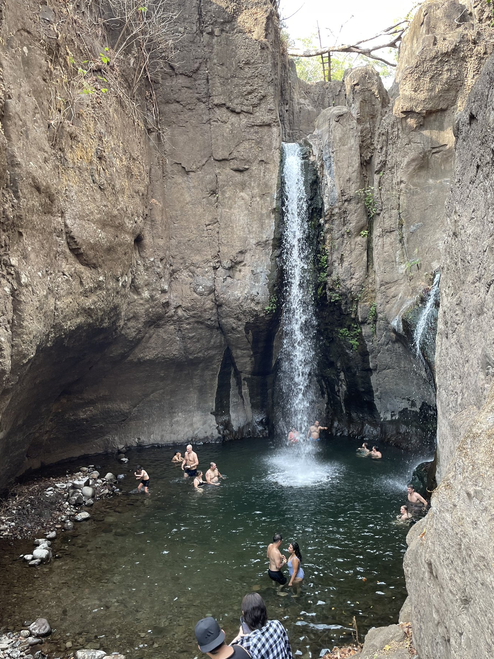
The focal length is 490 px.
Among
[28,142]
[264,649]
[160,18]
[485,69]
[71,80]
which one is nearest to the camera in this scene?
[264,649]

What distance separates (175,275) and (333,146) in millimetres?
6417

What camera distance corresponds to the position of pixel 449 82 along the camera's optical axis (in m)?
14.0

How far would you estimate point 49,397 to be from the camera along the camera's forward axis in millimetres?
12387

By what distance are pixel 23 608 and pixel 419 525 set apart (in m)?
5.86

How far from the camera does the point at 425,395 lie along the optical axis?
14473mm

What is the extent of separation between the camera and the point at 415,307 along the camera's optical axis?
12813mm

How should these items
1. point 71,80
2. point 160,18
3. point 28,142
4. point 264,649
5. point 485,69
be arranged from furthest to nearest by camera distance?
point 160,18 > point 71,80 > point 28,142 > point 485,69 > point 264,649

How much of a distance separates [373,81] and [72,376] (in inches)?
513

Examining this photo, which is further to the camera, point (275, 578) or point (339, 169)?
point (339, 169)

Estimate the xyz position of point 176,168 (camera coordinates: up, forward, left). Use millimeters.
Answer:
(5183, 15765, 2273)

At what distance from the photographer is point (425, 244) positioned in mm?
14382

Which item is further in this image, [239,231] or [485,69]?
[239,231]

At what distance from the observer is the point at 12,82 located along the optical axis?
830 centimetres

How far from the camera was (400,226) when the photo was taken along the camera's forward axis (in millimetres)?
14871

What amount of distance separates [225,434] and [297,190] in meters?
8.46

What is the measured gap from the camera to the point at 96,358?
44.6 feet

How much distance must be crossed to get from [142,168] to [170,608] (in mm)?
10911

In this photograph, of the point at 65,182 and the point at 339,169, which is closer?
the point at 65,182

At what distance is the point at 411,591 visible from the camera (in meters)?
4.20

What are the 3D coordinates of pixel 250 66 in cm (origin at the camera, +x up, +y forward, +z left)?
(853, 1583, -10)

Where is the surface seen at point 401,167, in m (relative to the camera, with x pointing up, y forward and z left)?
(4.82, 14.70, -4.62)

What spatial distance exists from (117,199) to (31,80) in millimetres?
3362
